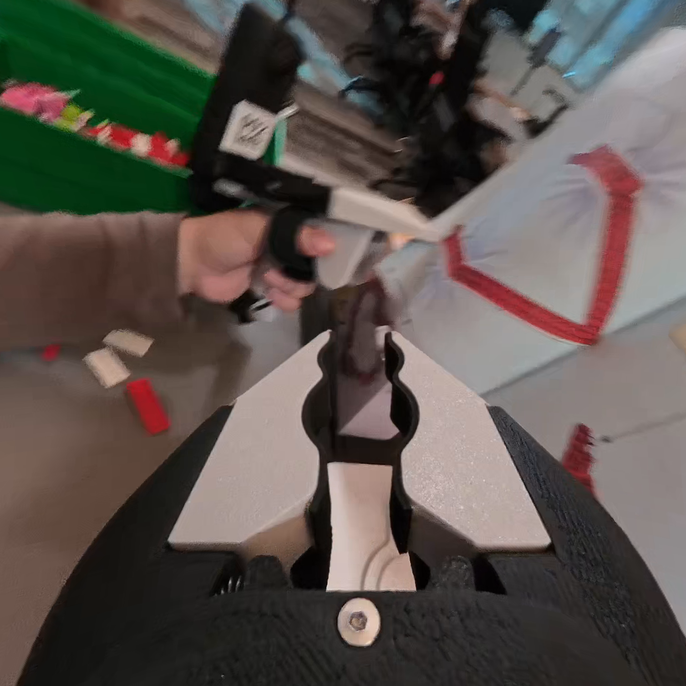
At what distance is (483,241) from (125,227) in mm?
228

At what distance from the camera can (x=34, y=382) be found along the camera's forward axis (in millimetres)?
283

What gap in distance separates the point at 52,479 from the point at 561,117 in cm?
37.1

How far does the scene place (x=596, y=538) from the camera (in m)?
0.060

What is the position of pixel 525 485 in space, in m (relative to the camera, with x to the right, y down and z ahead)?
(0.037, 0.029, 0.070)

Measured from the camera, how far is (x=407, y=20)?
9.082ft

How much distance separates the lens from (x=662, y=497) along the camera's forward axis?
4.90 inches

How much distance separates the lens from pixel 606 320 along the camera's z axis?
0.164 meters

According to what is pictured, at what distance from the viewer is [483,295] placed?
0.632 ft

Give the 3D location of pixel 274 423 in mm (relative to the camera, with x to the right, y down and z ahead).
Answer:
(-17, 20, 90)

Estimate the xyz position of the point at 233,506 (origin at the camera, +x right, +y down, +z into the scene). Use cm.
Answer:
(-2.1, 3.2, 6.9)

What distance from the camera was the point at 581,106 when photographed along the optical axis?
17.6 cm

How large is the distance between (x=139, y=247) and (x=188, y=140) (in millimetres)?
318

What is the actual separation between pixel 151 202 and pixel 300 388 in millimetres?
335

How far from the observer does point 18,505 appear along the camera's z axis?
0.776 feet

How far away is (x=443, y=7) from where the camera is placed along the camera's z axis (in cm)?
354.7

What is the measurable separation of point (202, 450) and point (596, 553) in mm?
79

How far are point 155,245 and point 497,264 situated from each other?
0.731ft
